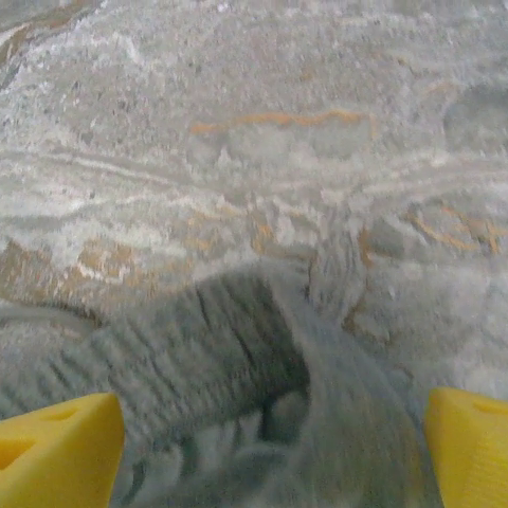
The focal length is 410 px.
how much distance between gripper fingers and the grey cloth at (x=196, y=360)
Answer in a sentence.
That's about 6.8 centimeters.
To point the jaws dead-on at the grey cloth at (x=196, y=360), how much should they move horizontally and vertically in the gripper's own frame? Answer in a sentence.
You'd move 2.8 centimeters to the left and 3.0 centimeters down.
